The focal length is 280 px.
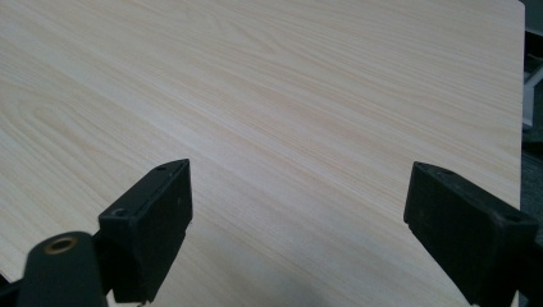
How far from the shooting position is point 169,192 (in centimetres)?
8.1

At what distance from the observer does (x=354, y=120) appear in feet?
0.704

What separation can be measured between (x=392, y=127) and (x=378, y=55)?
100 millimetres

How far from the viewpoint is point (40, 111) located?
0.191 meters

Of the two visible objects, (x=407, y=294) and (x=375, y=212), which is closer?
(x=407, y=294)

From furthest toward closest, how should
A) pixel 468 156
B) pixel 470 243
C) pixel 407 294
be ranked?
pixel 468 156
pixel 407 294
pixel 470 243

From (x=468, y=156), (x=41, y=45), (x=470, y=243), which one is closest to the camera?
(x=470, y=243)

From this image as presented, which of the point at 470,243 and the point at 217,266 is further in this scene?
the point at 217,266

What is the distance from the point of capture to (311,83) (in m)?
0.238

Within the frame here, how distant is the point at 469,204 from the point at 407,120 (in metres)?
0.165

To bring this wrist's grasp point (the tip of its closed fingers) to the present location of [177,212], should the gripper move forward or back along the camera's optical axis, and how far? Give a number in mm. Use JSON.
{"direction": "back", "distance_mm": 25}

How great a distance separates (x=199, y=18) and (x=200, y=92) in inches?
4.65

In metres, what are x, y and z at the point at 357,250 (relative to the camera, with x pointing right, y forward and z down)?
(0.047, 0.151, 0.053)

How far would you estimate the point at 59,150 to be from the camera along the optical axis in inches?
6.82

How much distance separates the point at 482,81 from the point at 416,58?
0.063 m

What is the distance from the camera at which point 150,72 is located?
0.745ft

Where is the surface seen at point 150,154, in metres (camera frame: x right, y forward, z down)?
(-0.077, 0.178, 0.001)

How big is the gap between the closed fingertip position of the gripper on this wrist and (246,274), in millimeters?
64

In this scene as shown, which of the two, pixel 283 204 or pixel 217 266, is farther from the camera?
pixel 283 204

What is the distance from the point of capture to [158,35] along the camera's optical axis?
261mm

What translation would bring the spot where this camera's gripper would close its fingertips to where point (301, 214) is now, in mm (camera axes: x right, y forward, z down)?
(9, 49, 29)

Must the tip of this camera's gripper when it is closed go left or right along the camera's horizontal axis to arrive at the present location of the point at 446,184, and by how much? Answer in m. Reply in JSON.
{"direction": "right", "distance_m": 0.042}

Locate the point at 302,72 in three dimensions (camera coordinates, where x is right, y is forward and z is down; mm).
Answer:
(28, 247, -72)

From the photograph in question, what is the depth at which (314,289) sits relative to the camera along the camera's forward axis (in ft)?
0.450

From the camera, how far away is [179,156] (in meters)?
0.179

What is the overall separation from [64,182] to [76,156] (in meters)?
0.019
